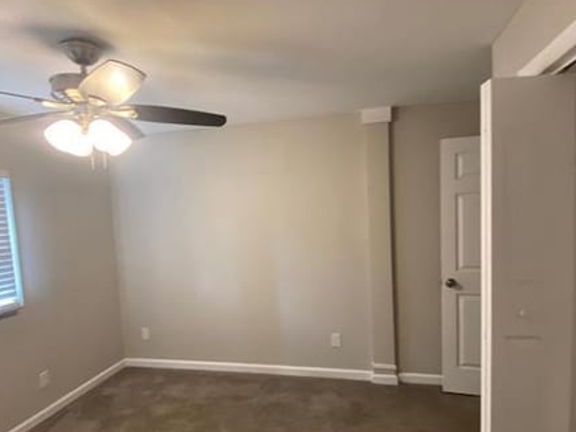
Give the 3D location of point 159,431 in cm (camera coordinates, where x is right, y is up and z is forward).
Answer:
(-91, -153, 267)

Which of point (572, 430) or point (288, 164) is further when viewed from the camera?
point (288, 164)

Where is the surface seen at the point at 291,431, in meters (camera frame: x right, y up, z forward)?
(0.03, -1.50, 2.61)

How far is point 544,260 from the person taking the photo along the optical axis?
1390mm

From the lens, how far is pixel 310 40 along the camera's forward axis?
1891mm

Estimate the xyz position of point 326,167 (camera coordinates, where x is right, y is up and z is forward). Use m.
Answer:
(0.34, 0.41, 3.41)

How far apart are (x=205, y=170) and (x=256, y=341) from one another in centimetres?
167

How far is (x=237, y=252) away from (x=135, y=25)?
2253mm

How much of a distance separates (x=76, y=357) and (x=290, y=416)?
1.92 meters

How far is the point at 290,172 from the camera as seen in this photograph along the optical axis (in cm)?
348

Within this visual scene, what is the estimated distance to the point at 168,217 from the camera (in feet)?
12.4

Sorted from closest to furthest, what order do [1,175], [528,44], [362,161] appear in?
[528,44], [1,175], [362,161]

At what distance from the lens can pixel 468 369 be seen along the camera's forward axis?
302 centimetres

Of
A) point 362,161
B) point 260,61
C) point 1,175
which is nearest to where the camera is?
point 260,61

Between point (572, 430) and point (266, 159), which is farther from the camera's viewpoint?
point (266, 159)

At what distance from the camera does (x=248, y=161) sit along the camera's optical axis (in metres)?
3.57

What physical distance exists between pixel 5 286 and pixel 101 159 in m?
1.42

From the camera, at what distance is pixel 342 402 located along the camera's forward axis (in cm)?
298

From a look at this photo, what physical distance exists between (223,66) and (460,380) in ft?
9.48

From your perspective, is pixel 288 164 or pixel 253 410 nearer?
pixel 253 410

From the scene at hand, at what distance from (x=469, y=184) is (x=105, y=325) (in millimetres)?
3452

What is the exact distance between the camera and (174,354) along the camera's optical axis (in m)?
3.81

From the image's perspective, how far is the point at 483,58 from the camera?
2214mm
